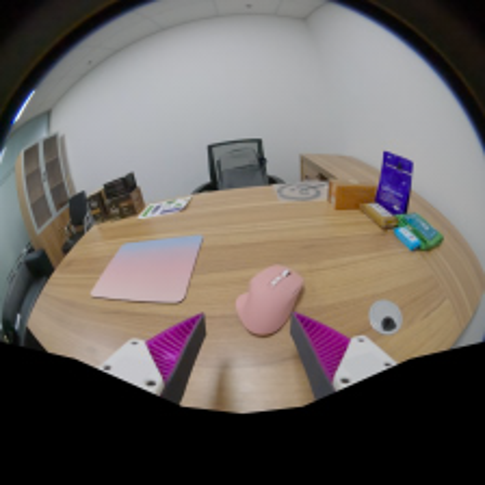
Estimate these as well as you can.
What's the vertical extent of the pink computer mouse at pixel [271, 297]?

3.9 centimetres

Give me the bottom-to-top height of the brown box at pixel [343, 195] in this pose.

7.4 centimetres

